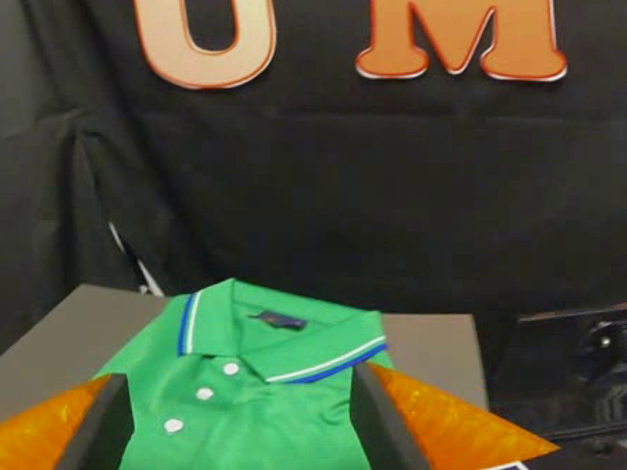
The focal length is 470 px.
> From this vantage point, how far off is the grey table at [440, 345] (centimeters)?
33.5 centimeters.
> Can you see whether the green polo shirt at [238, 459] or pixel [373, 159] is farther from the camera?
Pixel [373, 159].
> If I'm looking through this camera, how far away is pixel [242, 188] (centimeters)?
95.8 centimeters.
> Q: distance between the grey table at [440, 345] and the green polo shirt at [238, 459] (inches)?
6.9 inches.
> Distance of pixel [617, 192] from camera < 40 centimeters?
No.
